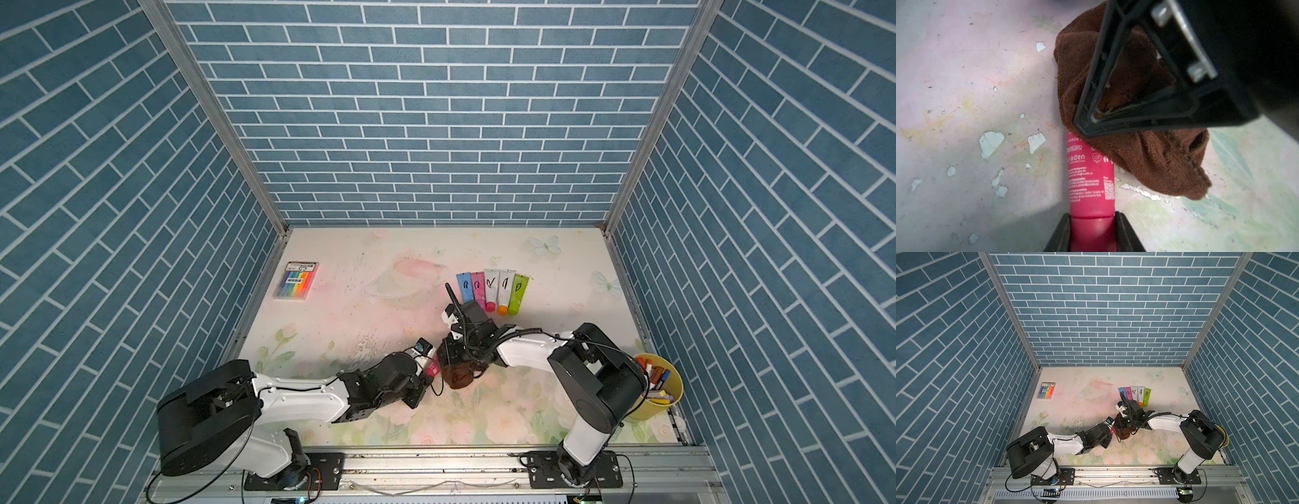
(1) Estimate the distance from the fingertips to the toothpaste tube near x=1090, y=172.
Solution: roughly 2.9 cm
